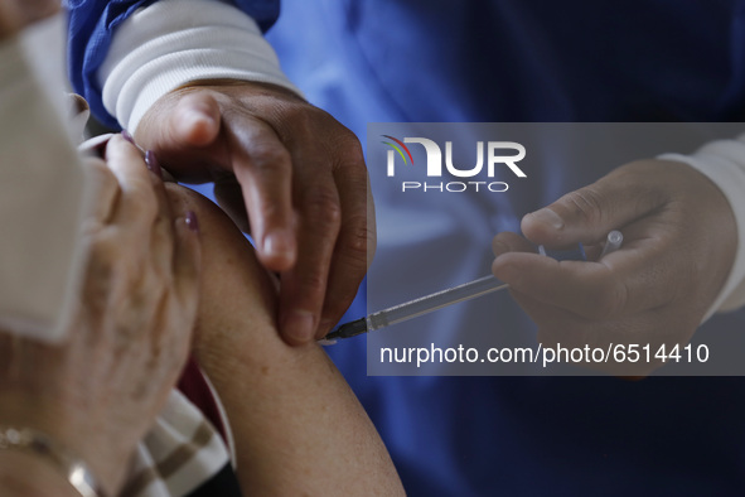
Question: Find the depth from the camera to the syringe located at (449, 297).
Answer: 39.0 centimeters.

